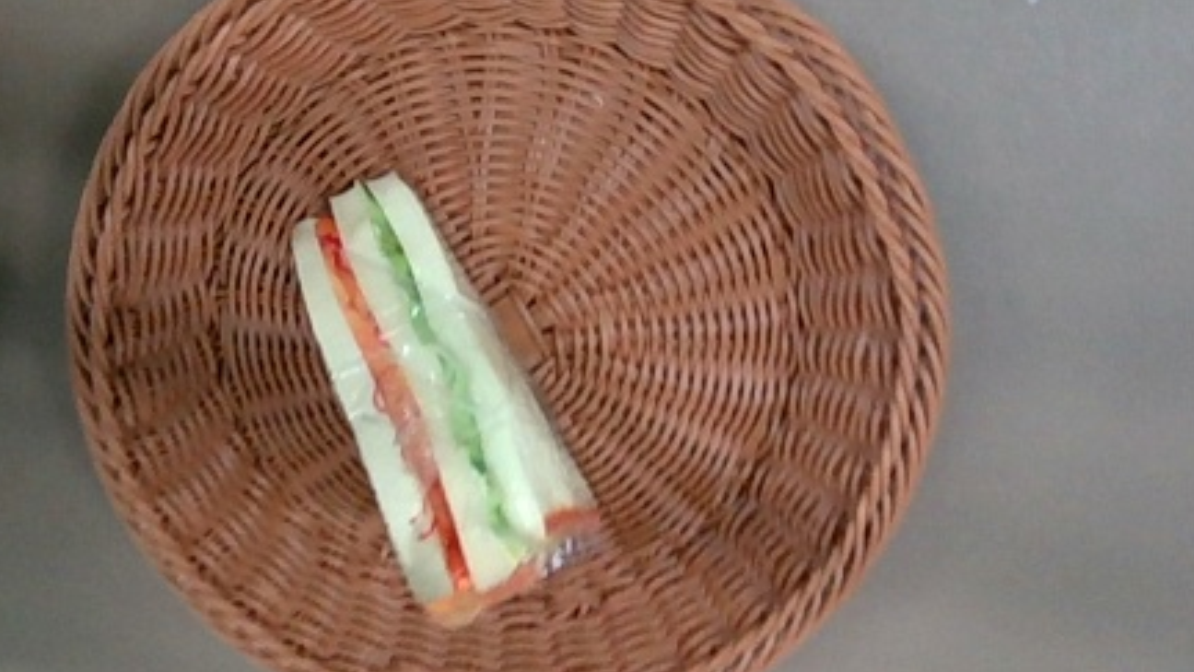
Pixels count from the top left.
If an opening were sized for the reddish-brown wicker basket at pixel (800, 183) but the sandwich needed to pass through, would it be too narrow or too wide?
too wide

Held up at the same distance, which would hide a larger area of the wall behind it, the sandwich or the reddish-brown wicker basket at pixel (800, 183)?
the reddish-brown wicker basket

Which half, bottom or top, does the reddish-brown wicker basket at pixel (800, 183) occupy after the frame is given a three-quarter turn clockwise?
top

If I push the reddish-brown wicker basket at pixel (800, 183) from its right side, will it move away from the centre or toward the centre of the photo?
toward the centre

